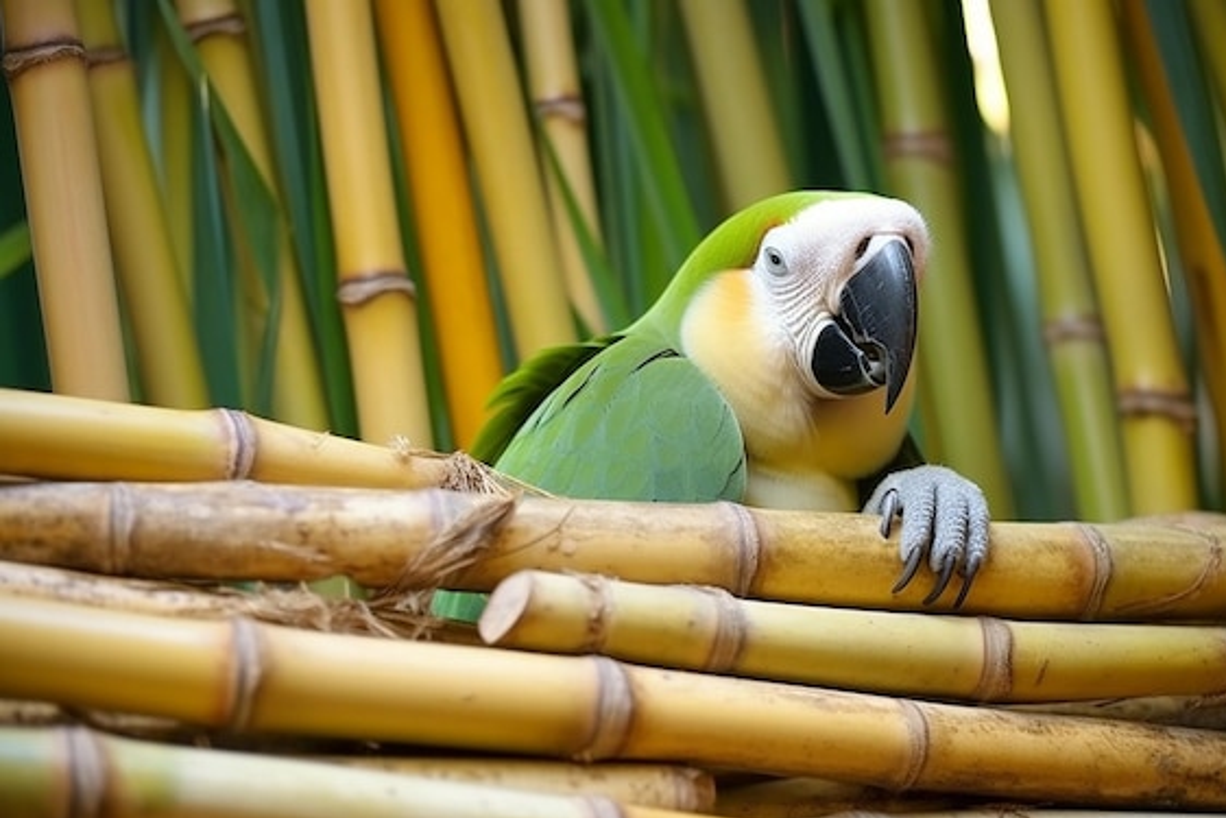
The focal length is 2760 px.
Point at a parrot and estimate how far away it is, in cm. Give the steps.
Position in the image: (751, 400)
Edges: (437, 596), (928, 256)
Size in pixels = √((928 - 437)² + (596 - 256)²) = 597 px
Physical size ≈ 32.4 cm
Distance = focal length × physical size / size in pixels = 2760 × 32.4 / 597 = 149.8 cm
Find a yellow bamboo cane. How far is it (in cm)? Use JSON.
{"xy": [919, 651], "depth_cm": 127.9}
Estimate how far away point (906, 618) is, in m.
1.291
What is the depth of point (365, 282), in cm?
156.7
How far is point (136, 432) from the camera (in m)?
1.189
